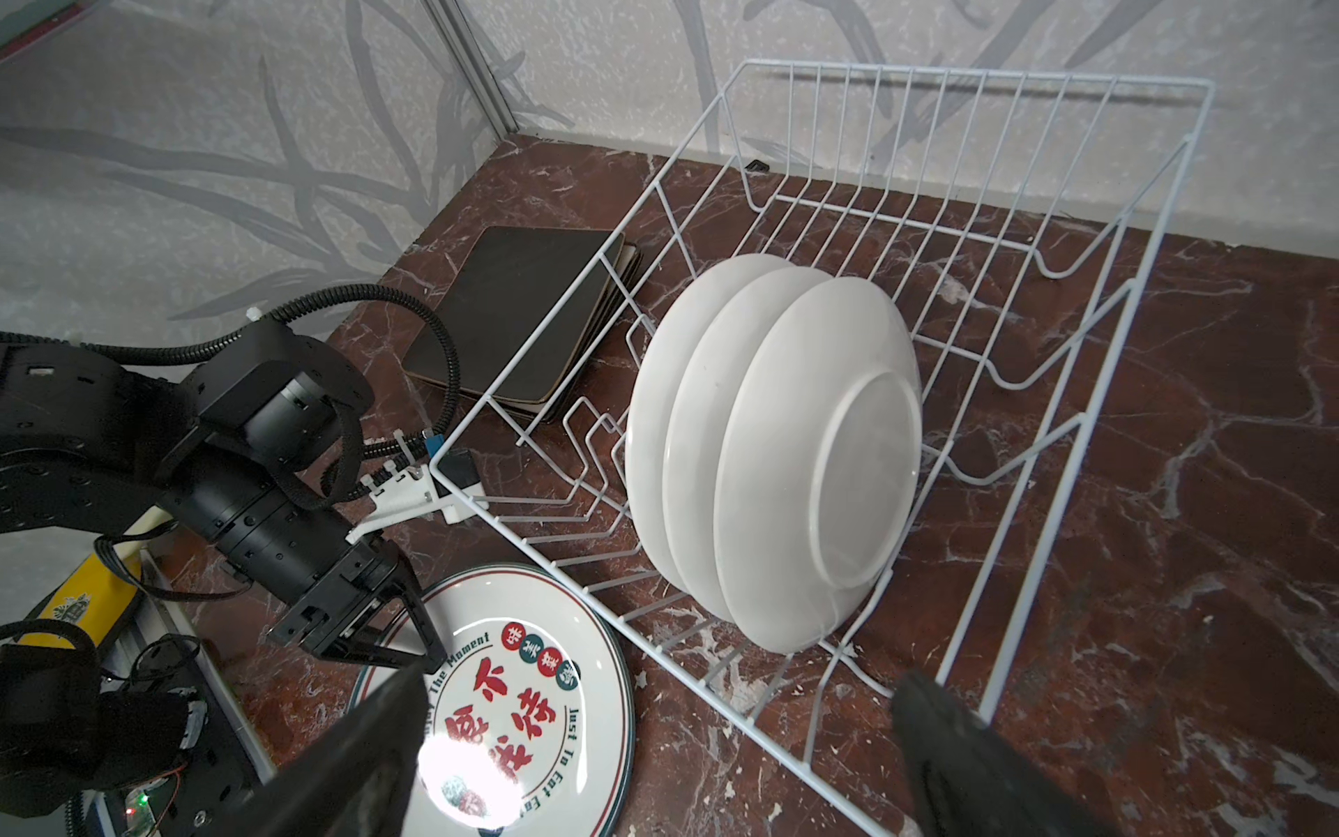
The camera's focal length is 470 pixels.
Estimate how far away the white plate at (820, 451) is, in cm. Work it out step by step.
Real size ≈ 18.6 cm
Opposite edges: (784, 652), (854, 278)
Size in the image = √((854 - 784)² + (652 - 278)²) = 380 px
Depth = focal length × real size / size in the image = 470 × 18.6 / 380 = 23.0 cm
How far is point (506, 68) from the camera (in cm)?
70.1
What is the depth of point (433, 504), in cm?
33.2
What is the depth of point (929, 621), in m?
0.305
